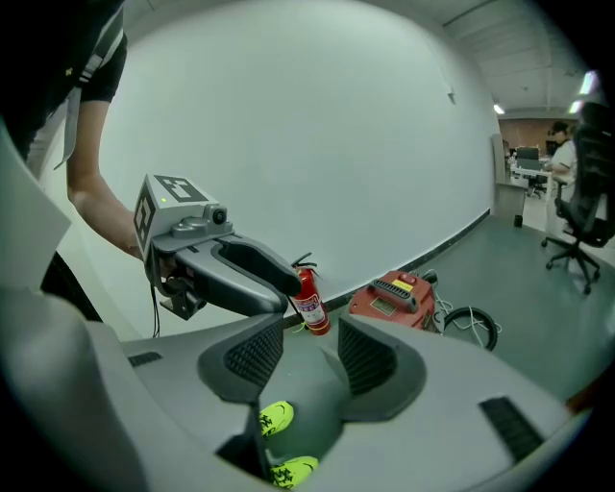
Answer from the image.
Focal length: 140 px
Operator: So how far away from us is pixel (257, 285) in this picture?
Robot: Depth: 10.3 cm.
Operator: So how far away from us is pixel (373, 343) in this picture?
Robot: Depth: 7.1 cm.
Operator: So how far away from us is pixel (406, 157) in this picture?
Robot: Depth: 65.0 cm.
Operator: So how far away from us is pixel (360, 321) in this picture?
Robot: Depth: 9.2 cm.
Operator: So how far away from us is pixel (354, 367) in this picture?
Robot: Depth: 8.9 cm.
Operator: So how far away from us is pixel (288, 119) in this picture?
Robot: Depth: 49.7 cm.
